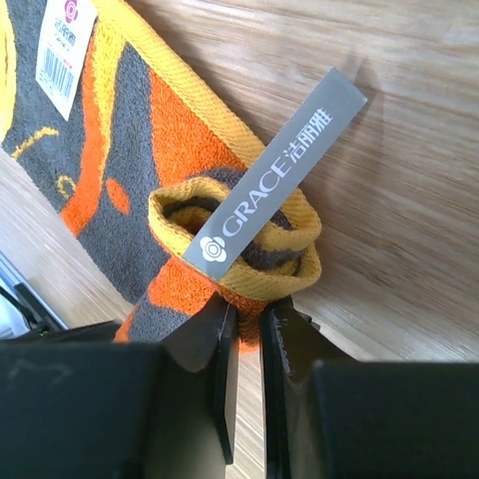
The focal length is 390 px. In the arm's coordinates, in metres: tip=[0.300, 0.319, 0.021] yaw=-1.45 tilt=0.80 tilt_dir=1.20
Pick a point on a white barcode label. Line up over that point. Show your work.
White barcode label: pixel (69, 19)
Where the gripper would land: (264, 277)
Error right in the image ~ -0.100 m
Error up in the image ~ 0.088 m
Image right, in the arm's axes = (cos(yaw), sin(yaw)) = (cos(-1.45), sin(-1.45)) = (0.121, -0.993)
Image up, in the arm's axes = (-sin(yaw), cos(yaw)) = (0.993, 0.121)
Move = error right * image right + error up * image up = -0.100 * (0.121, -0.993) + 0.088 * (0.993, 0.121) = (0.075, 0.110) m
New position = tip + move = (0.300, 0.319) + (0.075, 0.110) = (0.375, 0.429) m
Distance to move = sqrt(0.075**2 + 0.110**2) = 0.133 m
Lined up before the move (within 0.02 m)? 0.133 >= 0.02, so no
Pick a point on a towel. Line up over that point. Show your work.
Towel: pixel (149, 152)
Where the gripper would land: (264, 277)
Error right in the image ~ -0.049 m
Error up in the image ~ 0.043 m
Image right, in the arm's axes = (cos(yaw), sin(yaw)) = (cos(-1.45), sin(-1.45)) = (0.121, -0.993)
Image up, in the arm's axes = (-sin(yaw), cos(yaw)) = (0.993, 0.121)
Move = error right * image right + error up * image up = -0.049 * (0.121, -0.993) + 0.043 * (0.993, 0.121) = (0.037, 0.054) m
New position = tip + move = (0.300, 0.319) + (0.037, 0.054) = (0.337, 0.373) m
Distance to move = sqrt(0.037**2 + 0.054**2) = 0.065 m
Lined up before the move (within 0.02 m)? 0.065 >= 0.02, so no
